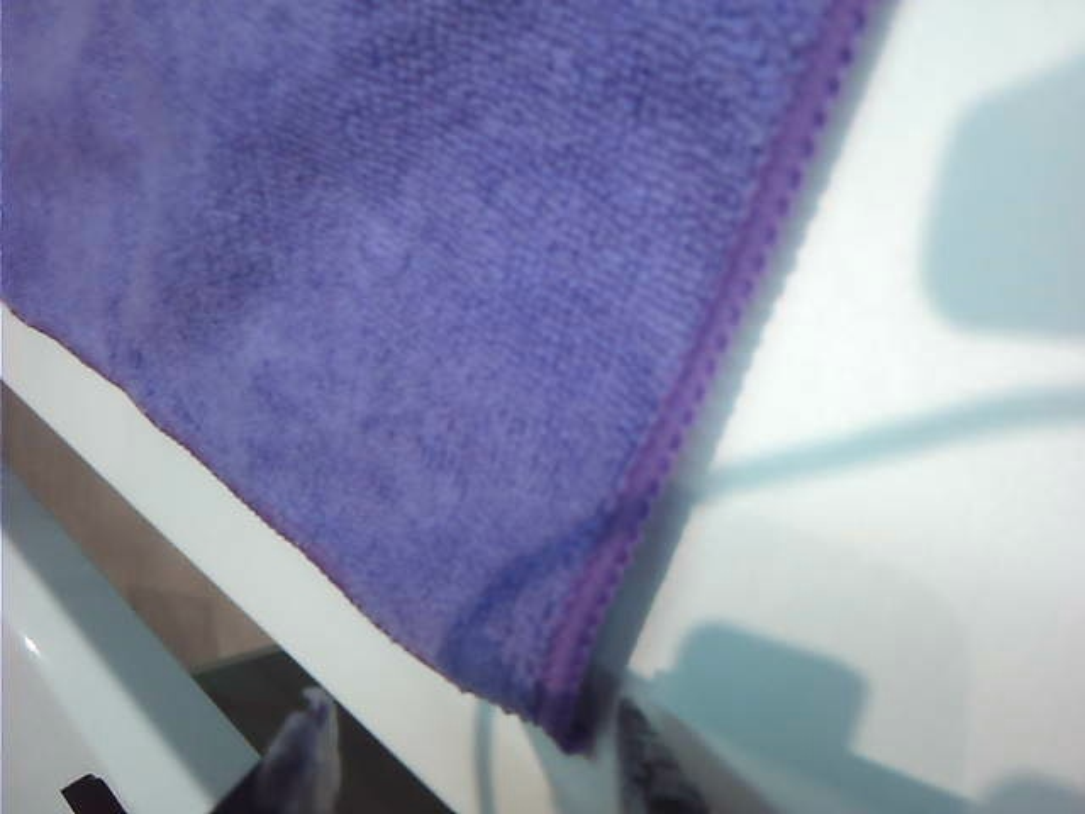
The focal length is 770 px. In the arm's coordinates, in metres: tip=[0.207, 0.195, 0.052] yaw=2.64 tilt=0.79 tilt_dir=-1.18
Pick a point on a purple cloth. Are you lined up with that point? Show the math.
Purple cloth: at (419, 262)
Spot straight below the gripper: (568, 659)
Error right in the picture ~ -0.033 m
Error up in the picture ~ 0.057 m
Picture right, in the arm's axes = (cos(yaw), sin(yaw)) = (cos(2.64), sin(2.64)) = (-0.877, 0.481)
Picture up, in the arm's axes = (-sin(yaw), cos(yaw)) = (-0.481, -0.877)
Move = error right * picture right + error up * picture up = -0.033 * (-0.877, 0.481) + 0.057 * (-0.481, -0.877) = (0.002, -0.066) m
Target = tip + move = (0.207, 0.195) + (0.002, -0.066) = (0.209, 0.129) m
Length of the move = sqrt(0.002**2 + (-0.066)**2) = 0.066 m
Lined up (within 0.02 m)? 0.066 >= 0.02, so no
